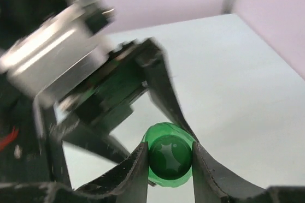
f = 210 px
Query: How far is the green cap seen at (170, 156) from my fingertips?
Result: The gap from the gripper tips to the green cap seen at (170, 156) is around 1.5 centimeters.
